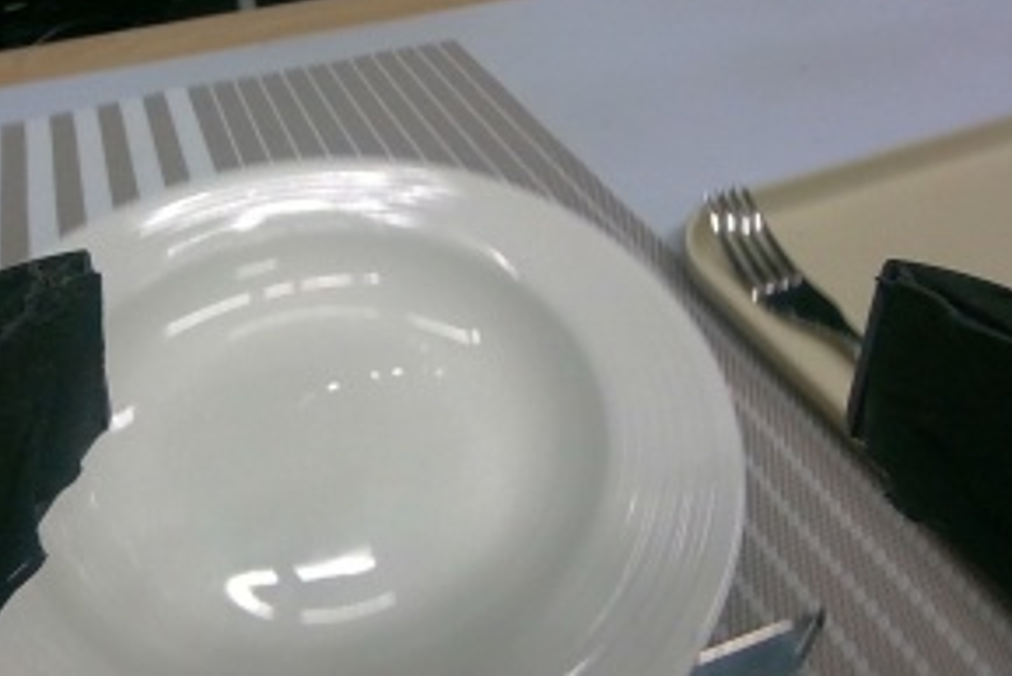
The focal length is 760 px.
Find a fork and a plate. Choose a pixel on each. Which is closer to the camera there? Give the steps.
Fork: at (779, 288), depth ≈ 26.5 cm
Plate: at (407, 485), depth ≈ 20.9 cm
Compare the depths: 20.9 < 26.5
Closer: plate
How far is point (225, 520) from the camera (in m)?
0.20
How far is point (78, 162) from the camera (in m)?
0.34
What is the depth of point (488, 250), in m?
0.25
